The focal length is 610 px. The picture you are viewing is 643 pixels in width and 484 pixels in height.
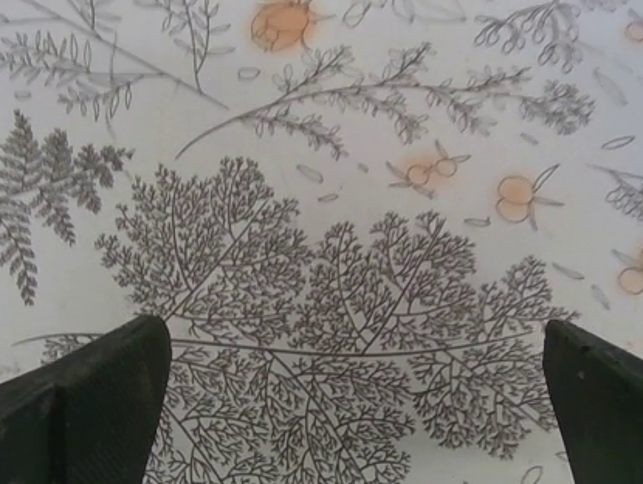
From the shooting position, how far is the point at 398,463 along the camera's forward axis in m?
0.169

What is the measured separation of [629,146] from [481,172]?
0.049 metres

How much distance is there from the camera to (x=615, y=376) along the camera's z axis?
109 millimetres

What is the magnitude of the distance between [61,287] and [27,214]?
0.026 metres

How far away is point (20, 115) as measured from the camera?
0.196m

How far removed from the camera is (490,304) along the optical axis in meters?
0.178

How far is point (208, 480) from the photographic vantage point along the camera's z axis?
0.170 metres

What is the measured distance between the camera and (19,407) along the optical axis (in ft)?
0.284

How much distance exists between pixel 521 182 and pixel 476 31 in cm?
5.3

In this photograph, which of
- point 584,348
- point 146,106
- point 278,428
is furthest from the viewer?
point 146,106

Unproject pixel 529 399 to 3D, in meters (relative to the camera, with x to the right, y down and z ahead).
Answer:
(0.060, 0.046, 0.172)

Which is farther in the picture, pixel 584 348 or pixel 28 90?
pixel 28 90

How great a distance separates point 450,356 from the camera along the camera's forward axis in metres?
0.175

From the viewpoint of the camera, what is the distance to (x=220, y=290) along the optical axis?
182mm

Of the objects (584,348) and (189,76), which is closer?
(584,348)

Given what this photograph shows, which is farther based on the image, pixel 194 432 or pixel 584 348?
pixel 194 432

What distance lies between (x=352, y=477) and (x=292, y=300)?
0.053m

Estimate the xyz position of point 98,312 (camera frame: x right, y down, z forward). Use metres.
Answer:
(-0.066, 0.021, 0.181)

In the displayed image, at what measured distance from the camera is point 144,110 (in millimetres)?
195

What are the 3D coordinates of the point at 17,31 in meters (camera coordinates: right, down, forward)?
(-0.099, -0.069, 0.203)

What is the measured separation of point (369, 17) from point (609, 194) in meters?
0.096

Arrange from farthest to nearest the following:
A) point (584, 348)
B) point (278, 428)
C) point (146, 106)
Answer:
point (146, 106)
point (278, 428)
point (584, 348)

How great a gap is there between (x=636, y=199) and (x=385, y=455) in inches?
4.31
